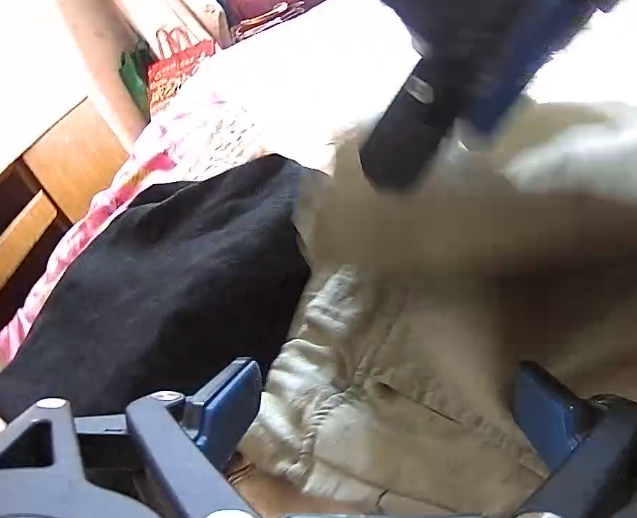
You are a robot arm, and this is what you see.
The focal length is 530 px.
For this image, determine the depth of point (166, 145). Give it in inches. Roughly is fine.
31 inches

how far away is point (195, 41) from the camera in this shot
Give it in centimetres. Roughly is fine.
208 centimetres

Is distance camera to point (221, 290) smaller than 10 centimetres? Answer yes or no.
no

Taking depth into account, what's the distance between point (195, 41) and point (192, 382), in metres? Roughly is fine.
2.14 metres

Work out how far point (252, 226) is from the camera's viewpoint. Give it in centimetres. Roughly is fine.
27 centimetres

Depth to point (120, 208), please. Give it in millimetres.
661 millimetres

